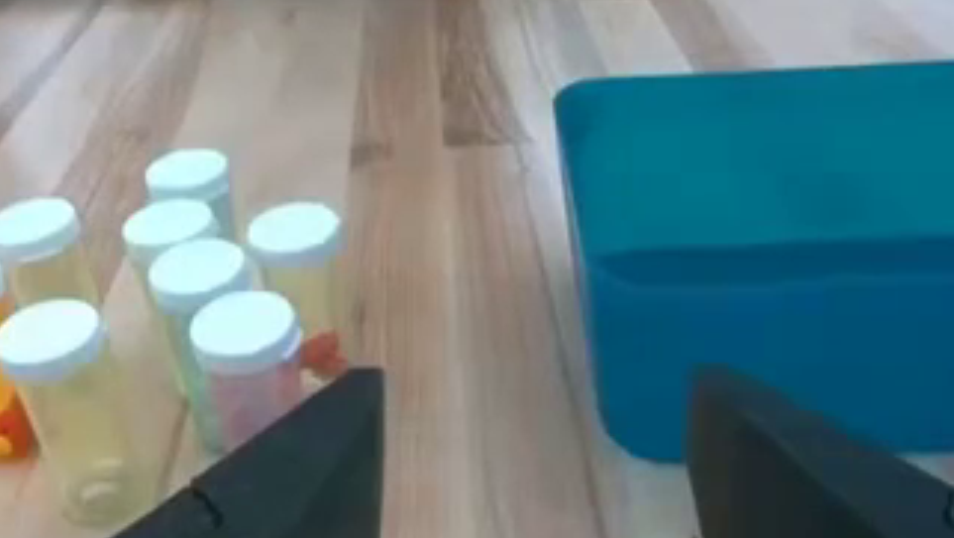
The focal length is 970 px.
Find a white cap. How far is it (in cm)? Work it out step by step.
Location: (248, 337)
Opposite edges: (191, 332), (298, 332)
Size in pixels = 298 - 191 = 107 px
Actual size ≈ 2.7 cm
Depth = focal length · actual size / size in pixels = 970 · 2.7 / 107 = 24.5 cm
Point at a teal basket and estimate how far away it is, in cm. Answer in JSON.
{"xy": [949, 242], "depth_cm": 35.8}
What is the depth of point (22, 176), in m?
0.45
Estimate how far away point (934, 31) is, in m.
0.53
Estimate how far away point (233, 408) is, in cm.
24.7
